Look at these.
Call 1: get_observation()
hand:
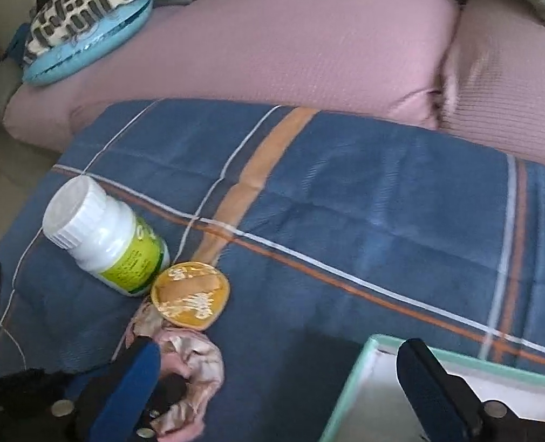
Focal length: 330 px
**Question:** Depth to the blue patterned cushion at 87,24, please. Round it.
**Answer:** ~0.69 metres.

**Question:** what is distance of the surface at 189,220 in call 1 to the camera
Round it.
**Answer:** ~0.27 metres.

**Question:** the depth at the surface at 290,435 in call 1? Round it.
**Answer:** ~0.16 metres.

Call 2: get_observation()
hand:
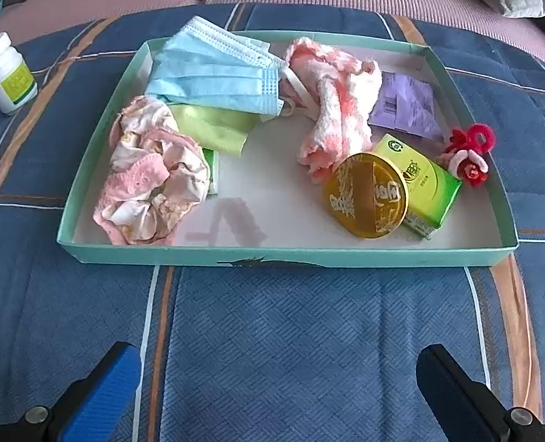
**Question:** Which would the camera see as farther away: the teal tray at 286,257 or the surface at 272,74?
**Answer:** The surface at 272,74.

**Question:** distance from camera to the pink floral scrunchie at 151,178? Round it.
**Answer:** ~0.17 metres.

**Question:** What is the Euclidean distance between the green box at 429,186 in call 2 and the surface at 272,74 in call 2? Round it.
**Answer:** ~0.12 metres.

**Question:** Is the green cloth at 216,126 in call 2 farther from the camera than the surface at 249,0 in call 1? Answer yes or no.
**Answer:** No.

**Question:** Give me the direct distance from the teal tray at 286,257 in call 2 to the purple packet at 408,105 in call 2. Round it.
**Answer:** ~0.16 metres.

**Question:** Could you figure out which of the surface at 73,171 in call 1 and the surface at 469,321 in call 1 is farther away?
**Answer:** The surface at 73,171 in call 1.

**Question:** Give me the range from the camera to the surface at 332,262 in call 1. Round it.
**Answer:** ~0.21 metres.

